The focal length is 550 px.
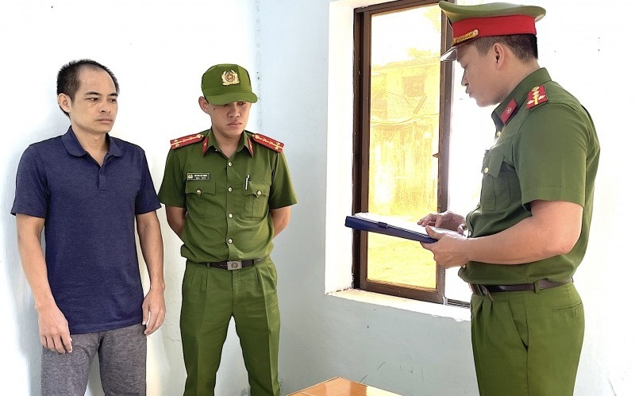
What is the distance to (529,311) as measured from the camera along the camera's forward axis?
140 centimetres

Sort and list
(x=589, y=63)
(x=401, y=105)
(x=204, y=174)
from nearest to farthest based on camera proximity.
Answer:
(x=589, y=63), (x=204, y=174), (x=401, y=105)

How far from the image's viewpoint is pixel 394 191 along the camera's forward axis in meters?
2.71

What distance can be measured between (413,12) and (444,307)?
138cm

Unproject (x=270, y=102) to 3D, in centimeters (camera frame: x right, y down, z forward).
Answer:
(-25, -51, 291)

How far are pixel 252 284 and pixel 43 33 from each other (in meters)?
1.23

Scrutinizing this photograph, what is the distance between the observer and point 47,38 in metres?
2.05

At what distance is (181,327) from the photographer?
88.1 inches

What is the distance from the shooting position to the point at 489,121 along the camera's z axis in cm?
221

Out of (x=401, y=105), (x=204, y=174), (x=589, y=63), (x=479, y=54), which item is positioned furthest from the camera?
(x=401, y=105)

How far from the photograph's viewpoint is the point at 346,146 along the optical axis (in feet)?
9.11

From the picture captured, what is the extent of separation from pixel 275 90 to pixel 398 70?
2.14 ft

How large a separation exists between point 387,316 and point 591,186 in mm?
1309

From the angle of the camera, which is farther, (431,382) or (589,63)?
(431,382)

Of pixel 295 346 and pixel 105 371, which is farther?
pixel 295 346

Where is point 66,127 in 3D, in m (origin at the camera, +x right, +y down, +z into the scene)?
(-0.97, -0.27, 2.12)

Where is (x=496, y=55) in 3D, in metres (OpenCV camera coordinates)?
(0.48, -0.38, 1.46)

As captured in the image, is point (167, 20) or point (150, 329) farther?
point (167, 20)

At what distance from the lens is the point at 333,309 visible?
2.72 metres

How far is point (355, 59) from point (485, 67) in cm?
135

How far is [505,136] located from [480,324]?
53 centimetres

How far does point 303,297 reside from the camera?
9.34 feet

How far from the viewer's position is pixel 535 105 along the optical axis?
1349 millimetres
